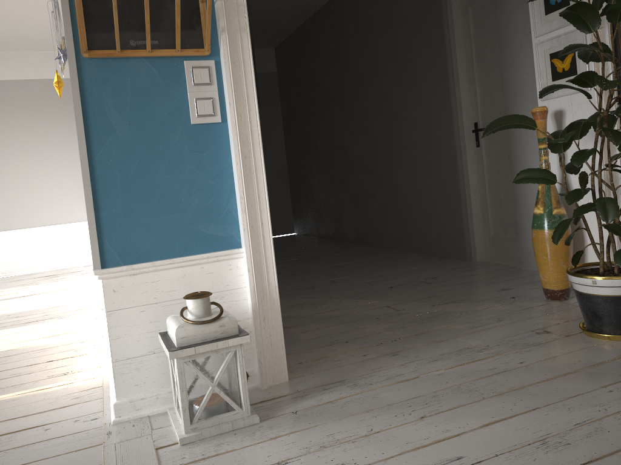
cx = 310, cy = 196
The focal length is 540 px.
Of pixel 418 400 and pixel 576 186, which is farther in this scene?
pixel 576 186

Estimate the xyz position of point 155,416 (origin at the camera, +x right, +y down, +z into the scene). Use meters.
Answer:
(-0.60, 0.86, 2.08)

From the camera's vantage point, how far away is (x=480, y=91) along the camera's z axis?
4394mm

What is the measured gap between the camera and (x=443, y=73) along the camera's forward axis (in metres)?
4.62

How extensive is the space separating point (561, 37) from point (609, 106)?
2.97ft

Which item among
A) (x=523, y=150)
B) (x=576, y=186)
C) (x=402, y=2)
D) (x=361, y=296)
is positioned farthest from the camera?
(x=402, y=2)

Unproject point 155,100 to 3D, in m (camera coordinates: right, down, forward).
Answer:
(-0.62, -0.38, 2.14)

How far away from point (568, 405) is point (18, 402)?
7.42ft

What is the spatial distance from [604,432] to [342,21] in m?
5.44

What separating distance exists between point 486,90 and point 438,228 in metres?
1.33

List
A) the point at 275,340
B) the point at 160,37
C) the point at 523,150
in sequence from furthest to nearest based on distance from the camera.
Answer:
the point at 523,150
the point at 275,340
the point at 160,37

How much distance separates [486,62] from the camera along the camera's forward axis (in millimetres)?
4288

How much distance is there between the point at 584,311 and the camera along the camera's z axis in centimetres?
246

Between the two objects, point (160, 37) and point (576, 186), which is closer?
point (160, 37)

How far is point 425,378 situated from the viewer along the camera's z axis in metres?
2.18

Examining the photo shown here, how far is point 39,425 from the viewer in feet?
6.92

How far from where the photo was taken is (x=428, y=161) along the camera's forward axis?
4.97 metres

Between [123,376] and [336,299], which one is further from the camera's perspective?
[336,299]

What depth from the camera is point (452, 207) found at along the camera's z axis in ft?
15.5

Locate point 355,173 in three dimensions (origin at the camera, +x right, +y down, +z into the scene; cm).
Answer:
(54, -27, 640)

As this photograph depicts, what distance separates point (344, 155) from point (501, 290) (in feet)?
11.3

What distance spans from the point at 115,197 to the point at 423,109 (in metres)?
3.48

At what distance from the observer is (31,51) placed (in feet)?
24.0
